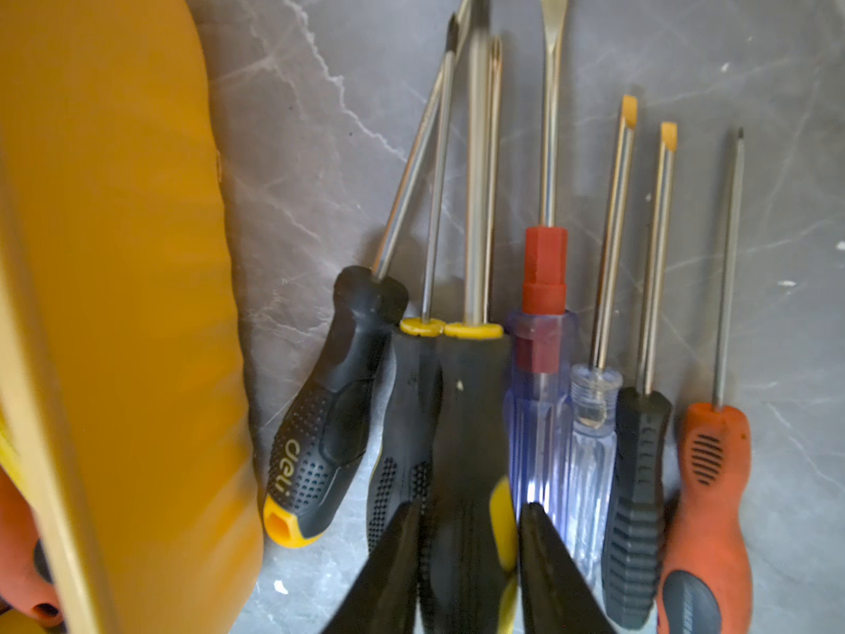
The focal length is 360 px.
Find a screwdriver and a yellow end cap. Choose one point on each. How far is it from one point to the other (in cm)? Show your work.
Screwdriver: at (704, 599), depth ~ 10.4 cm
Yellow end cap: at (281, 527), depth ~ 10.9 cm
Offset in the image plane ~ 12.8 cm
Depth offset = 10.9 - 10.4 = 0.5 cm
Distance = sqrt(offset in the image plane**2 + depth offset**2) = sqrt(12.8**2 + 0.5**2) = 12.8 cm
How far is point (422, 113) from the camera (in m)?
0.10
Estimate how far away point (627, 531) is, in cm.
10.8
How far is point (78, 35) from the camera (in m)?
0.07
